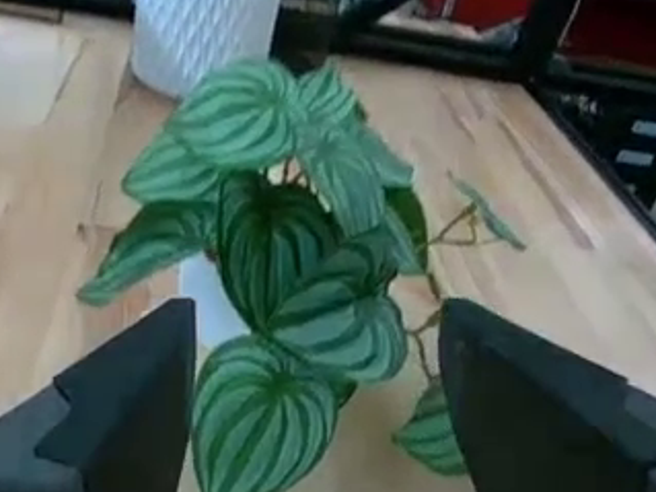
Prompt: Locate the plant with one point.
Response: (293, 246)

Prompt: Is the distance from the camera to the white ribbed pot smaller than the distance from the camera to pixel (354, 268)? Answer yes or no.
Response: no

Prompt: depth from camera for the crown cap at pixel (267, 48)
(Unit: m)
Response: No crown cap in view, so I can't say.

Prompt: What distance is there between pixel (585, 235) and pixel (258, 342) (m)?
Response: Around 0.414 m, point to point.

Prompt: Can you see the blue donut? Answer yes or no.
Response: no

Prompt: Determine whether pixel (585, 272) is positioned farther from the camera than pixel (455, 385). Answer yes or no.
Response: yes

